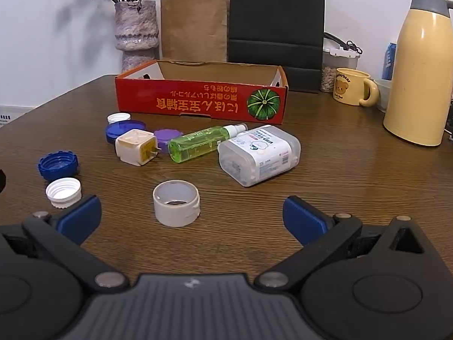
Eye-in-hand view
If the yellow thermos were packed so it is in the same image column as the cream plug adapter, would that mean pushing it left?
yes
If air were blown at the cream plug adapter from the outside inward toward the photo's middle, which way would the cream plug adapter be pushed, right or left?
right
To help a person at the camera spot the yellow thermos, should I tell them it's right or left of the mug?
right
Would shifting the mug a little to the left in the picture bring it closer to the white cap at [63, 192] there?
yes
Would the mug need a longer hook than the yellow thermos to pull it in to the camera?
yes
